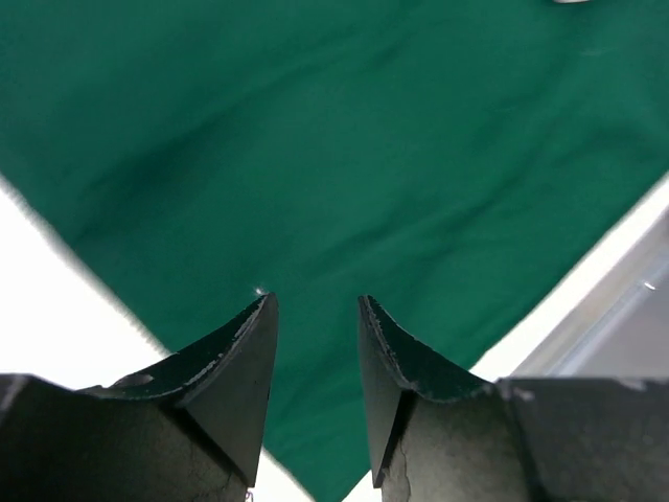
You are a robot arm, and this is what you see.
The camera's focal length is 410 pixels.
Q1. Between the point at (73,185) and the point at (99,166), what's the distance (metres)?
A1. 0.017 meters

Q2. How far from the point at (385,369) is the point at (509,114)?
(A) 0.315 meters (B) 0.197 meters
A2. A

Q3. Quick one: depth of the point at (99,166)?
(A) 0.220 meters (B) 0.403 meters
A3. A

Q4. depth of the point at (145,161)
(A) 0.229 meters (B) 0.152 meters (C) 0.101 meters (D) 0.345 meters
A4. A

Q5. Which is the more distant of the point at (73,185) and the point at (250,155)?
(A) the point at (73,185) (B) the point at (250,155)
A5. B

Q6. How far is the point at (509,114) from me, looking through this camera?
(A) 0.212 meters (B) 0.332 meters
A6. B

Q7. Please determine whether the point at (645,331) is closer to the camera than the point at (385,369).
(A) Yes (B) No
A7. B

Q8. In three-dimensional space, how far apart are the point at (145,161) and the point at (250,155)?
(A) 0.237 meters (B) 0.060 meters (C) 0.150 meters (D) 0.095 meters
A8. B

